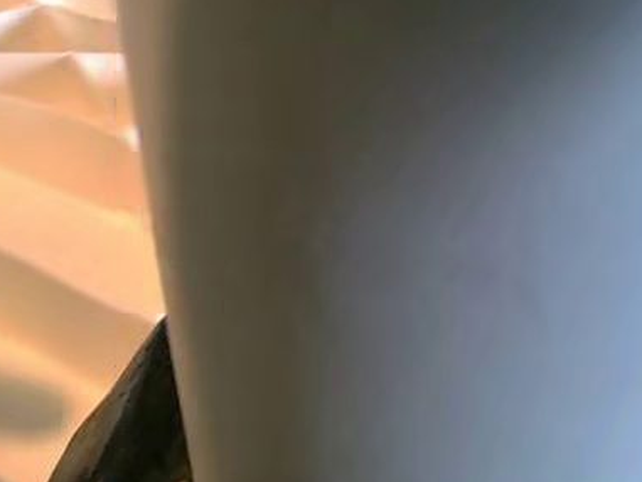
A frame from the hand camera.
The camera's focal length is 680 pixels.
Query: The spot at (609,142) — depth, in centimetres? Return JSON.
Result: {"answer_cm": 4.6}
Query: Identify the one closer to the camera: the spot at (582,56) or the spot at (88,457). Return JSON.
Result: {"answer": "spot at (582,56)"}
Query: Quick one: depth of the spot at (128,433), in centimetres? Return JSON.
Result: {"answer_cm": 6.4}
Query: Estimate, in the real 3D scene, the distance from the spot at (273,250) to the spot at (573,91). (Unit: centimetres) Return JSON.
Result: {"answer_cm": 2.4}
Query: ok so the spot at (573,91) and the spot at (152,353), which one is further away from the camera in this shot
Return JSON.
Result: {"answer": "spot at (152,353)"}
